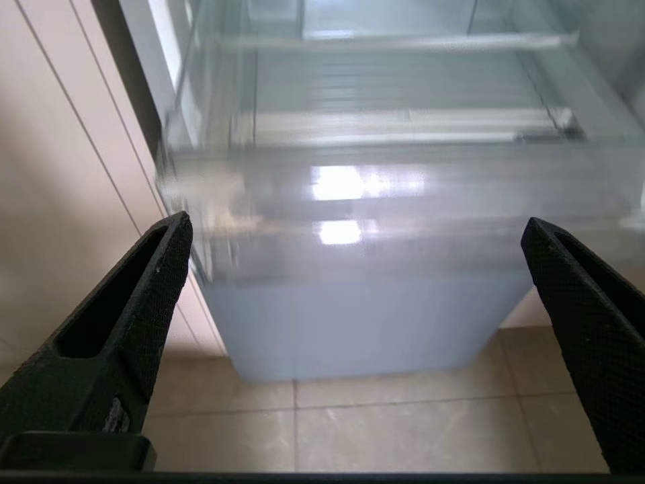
Prompt: How far is the spot at pixel x=542, y=328 from me, looking through this camera?
(A) 345 cm
(B) 125 cm
(C) 207 cm
(D) 75 cm
Response: B

Prompt: Work out how far the spot at pixel x=355, y=88 is from the camera's viewpoint.
(A) 55 cm
(B) 27 cm
(C) 13 cm
Response: A

Prompt: Along the viewing direction, how far away is the spot at pixel x=283, y=396?
(A) 48 cm
(B) 74 cm
(C) 116 cm
(D) 181 cm
Response: C

Prompt: Estimate the distance between the camera and the spot at pixel x=526, y=360.
(A) 120 cm
(B) 66 cm
Response: A

Prompt: Based on this photo, what's the distance between the spot at pixel x=283, y=396 and the spot at pixel x=562, y=57?
(A) 98 cm
(B) 13 cm
(C) 26 cm
(D) 50 cm
Response: A

Prompt: Which is closer: the spot at pixel x=506, y=73, the spot at pixel x=74, y=195?
(A) the spot at pixel x=506, y=73
(B) the spot at pixel x=74, y=195
Response: A

